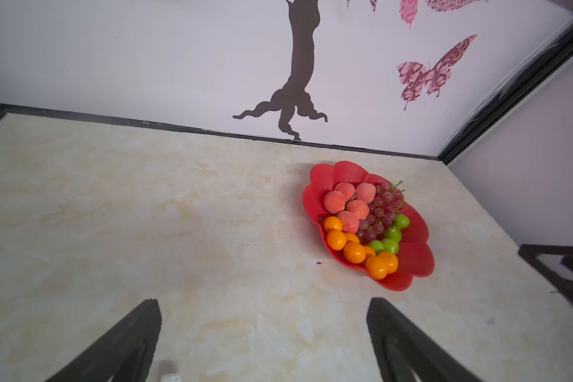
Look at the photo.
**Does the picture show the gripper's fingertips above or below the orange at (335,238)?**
below

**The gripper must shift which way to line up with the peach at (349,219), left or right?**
right

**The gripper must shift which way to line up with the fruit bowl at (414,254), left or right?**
right

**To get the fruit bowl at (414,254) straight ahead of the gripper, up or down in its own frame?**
down

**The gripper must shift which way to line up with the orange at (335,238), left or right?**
right

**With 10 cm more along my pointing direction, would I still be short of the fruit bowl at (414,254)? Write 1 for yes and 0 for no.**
1

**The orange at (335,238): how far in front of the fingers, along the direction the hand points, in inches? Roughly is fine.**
approx. 9 in

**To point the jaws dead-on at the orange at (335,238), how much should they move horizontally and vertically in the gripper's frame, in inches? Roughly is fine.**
right by 5 in, down by 6 in

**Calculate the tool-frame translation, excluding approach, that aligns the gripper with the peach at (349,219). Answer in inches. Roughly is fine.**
right by 6 in, down by 6 in

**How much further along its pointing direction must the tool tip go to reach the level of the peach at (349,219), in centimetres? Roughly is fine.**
approx. 27 cm

